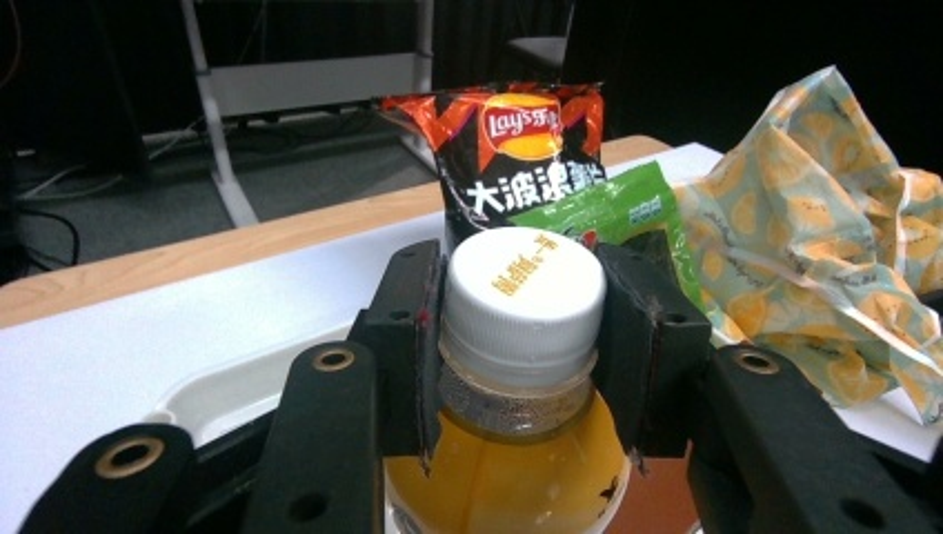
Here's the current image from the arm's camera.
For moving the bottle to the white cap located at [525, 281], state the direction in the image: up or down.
up
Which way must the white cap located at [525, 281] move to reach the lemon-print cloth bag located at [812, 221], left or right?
right
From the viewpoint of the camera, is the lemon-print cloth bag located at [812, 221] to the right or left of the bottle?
right
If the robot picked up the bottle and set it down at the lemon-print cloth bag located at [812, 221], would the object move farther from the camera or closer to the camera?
farther
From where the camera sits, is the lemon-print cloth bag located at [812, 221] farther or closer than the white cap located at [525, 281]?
farther
